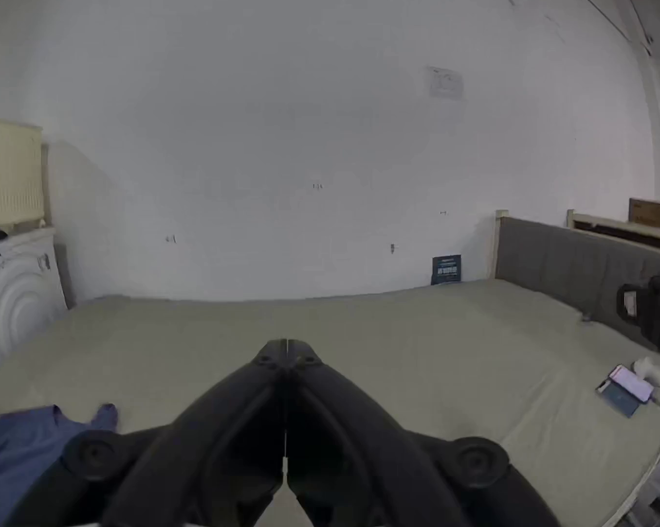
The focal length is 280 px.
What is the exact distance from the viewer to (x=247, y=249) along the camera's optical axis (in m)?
1.119

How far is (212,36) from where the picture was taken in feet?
2.721

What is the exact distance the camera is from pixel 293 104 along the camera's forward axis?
3.268 ft

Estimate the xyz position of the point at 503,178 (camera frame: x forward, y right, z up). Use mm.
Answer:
(1290, 969, 426)

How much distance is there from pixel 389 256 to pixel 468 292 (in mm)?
400

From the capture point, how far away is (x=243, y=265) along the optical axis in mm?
1134

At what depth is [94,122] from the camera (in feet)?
2.671

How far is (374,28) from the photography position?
0.957 m

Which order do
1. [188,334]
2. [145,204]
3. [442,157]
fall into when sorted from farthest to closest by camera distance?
[442,157], [145,204], [188,334]

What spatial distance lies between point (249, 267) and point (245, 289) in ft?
0.342

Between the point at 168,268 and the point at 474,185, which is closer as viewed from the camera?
the point at 168,268

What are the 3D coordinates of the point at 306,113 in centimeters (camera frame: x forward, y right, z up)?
(101.7, -8.4, 61.5)

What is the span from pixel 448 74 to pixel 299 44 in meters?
0.750

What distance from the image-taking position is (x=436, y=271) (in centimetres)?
132.9

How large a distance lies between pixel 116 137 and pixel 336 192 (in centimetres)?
102.1

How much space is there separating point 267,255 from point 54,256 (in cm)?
102.6

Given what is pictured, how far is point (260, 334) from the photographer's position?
858 millimetres

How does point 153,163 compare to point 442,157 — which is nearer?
point 153,163

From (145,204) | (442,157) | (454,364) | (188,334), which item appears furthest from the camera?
(442,157)

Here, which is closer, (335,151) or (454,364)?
(454,364)

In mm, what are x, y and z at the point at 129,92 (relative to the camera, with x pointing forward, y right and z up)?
(817, -865, 739)

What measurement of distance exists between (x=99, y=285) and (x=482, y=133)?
2085 millimetres

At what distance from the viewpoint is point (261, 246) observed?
1129mm
